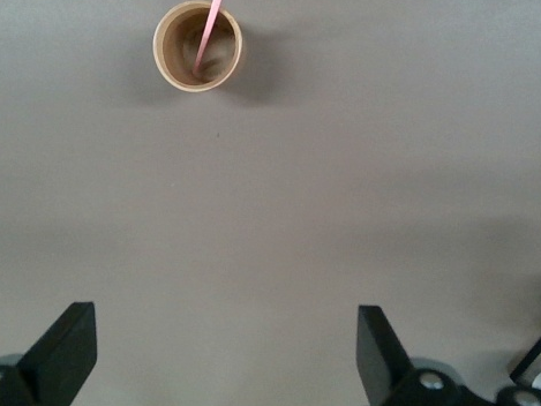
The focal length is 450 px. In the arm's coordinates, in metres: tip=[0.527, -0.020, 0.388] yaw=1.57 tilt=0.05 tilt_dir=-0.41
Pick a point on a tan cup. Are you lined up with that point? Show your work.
Tan cup: pixel (179, 32)
Spot straight below the gripper: (254, 149)
Offset right in the picture ≈ -0.074 m
Offset up in the picture ≈ 0.133 m
Picture right, in the arm's axes = (cos(yaw), sin(yaw)) = (cos(1.57), sin(1.57)) = (0.001, 1.000)
Picture up, in the arm's axes = (-sin(yaw), cos(yaw)) = (-1.000, 0.001)
Move = offset right * picture right + offset up * picture up = -0.074 * (0.001, 1.000) + 0.133 * (-1.000, 0.001) = (-0.133, -0.074) m
New position = tip + move = (0.527, -0.020) + (-0.133, -0.074) = (0.394, -0.094) m
Length of the move = sqrt((-0.133)^2 + (-0.074)^2) = 0.152 m
Lined up (within 0.02 m)? 0.152 >= 0.02, so no
